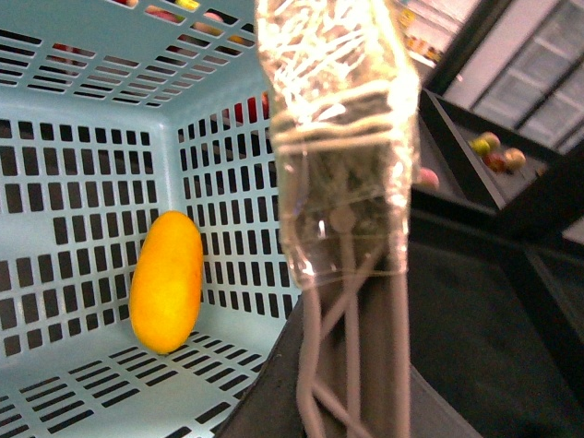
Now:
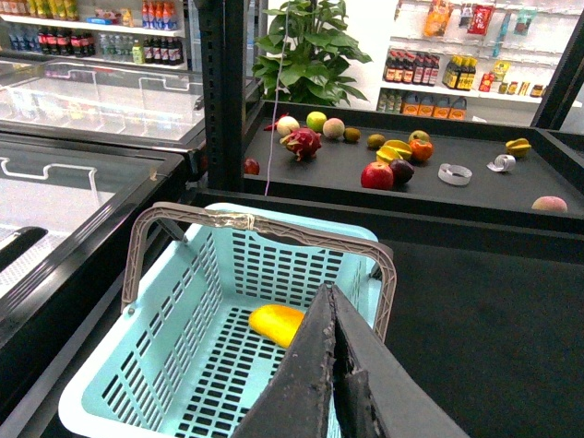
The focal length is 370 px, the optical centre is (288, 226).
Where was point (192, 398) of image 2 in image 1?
out of view
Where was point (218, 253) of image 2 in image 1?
out of view
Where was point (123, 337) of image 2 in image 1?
out of view
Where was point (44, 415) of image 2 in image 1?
out of view
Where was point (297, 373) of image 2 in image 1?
on the gripper
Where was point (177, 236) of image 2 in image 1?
out of view
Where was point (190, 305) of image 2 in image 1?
out of view
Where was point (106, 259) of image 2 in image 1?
out of view
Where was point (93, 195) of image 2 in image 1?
out of view
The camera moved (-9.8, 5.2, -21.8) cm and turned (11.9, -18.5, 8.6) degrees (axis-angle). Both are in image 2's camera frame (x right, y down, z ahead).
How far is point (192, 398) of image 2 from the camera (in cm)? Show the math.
In image 1: out of view, so can't triangulate
Estimated depth ≈ 52.9 cm
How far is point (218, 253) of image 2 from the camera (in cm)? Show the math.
In image 1: out of view, so can't triangulate
Estimated depth ≈ 64.9 cm
